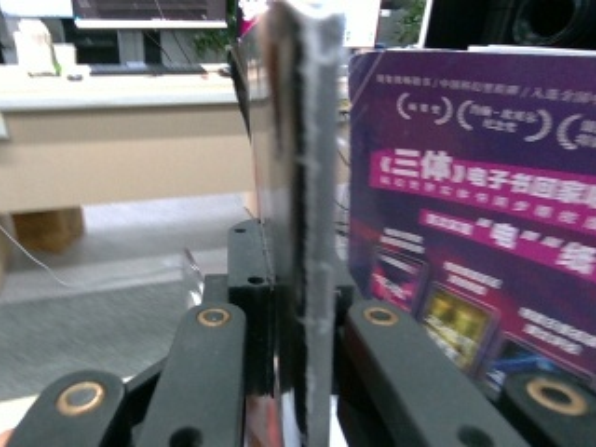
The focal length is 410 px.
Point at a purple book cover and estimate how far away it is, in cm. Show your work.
Pixel: (494, 135)
Edge pixels: (491, 54), (491, 384)
Apparent size = 384 − 54 = 330 px
Physical size ≈ 16.3 cm
Depth = focal length × physical size ÷ apparent size = 410 × 16.3 ÷ 330 = 20.3 cm
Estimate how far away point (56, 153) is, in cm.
133.6
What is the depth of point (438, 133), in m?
0.209
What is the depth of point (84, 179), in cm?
140.1
